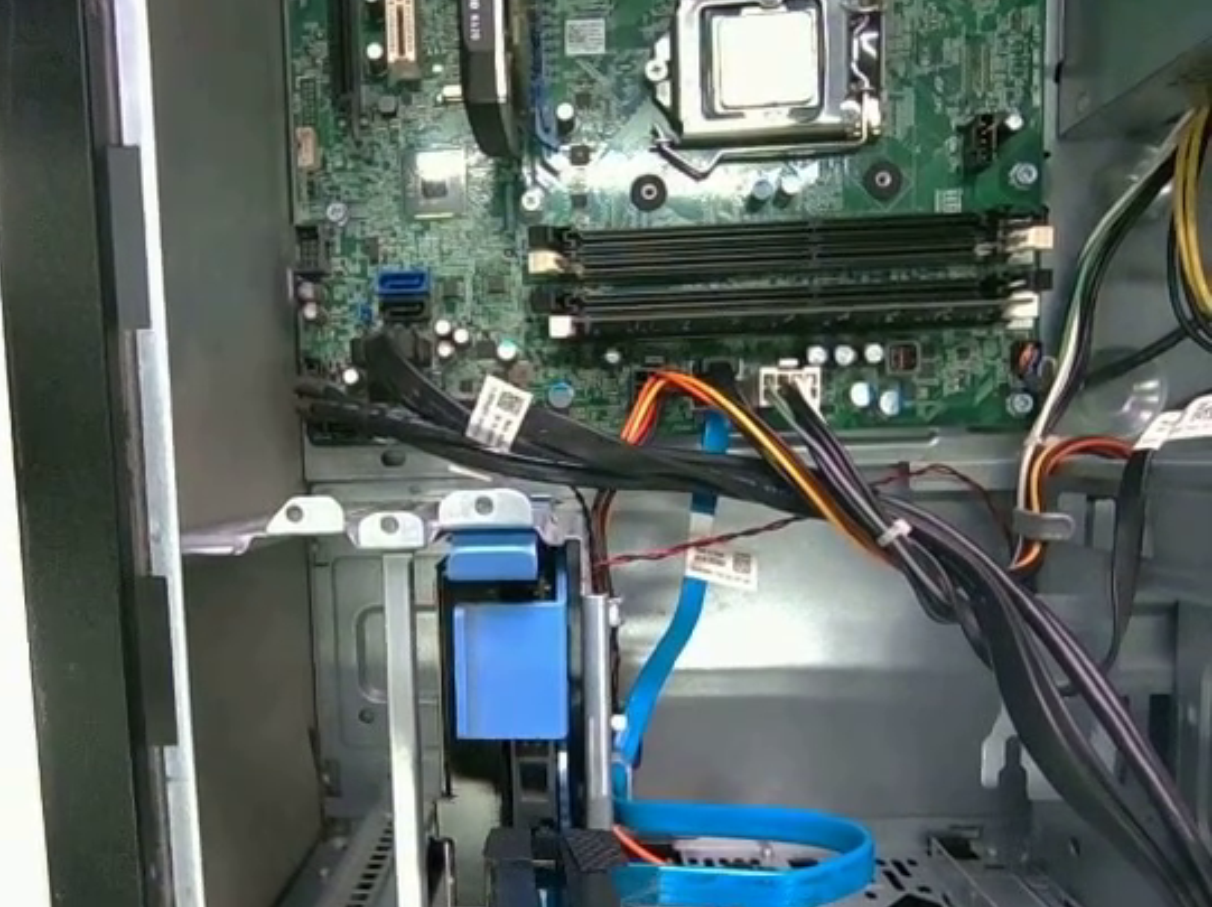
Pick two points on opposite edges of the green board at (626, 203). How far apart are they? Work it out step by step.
Physical size ≈ 24.6 cm
Endpoints: (296, 203), (1040, 203)
Apparent size = 1040 − 296 = 744 px
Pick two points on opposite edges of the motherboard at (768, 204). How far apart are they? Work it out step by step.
Physical size ≈ 24.7 cm
Endpoints: (294, 204), (1042, 204)
Apparent size = 1042 − 294 = 748 px
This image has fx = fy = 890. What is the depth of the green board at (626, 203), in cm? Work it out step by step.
Depth = focal length × physical size / apparent size = 890 × 24.6 / 744 = 29.4 cm
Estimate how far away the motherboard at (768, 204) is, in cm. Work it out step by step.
Depth = focal length × physical size / apparent size = 890 × 24.7 / 748 = 29.4 cm
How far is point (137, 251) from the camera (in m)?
0.16
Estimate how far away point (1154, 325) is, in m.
0.29
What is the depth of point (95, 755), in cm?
16.2
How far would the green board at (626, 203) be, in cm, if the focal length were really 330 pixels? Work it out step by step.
Depth = focal length × physical size / apparent size = 330 × 24.6 / 744 = 10.9 cm
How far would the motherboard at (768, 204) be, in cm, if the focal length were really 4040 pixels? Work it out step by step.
Depth = focal length × physical size / apparent size = 4040 × 24.7 / 748 = 133.4 cm
